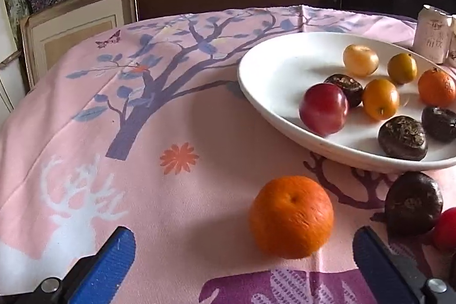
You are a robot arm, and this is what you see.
To place the pink deer-print cloth at [142, 133] at the dark chestnut-like fruit at [414, 197], would a person move it down or up in the picture?
A. up B. down
B.
Horizontally in the image, is the dark chestnut-like fruit at [414, 197] on the left or the right of the white plate at [277, 72]?
A. right B. left
A.
Does the large orange at [291, 213] have to move farther from or closer to the camera to get to the white plate at [277, 72]?
A. farther B. closer
A.
Relative to the dark chestnut-like fruit at [414, 197], is the large orange at [291, 213] on the left or the right in the image?
A. right B. left
B.
Taking the pink deer-print cloth at [142, 133] as the reference, is the large orange at [291, 213] closer or farther from the camera's point of view?
A. closer B. farther
A.
Pick the pink deer-print cloth at [142, 133] as your reference: is the white plate at [277, 72] to the left or to the right in the frame?
A. right B. left
A.
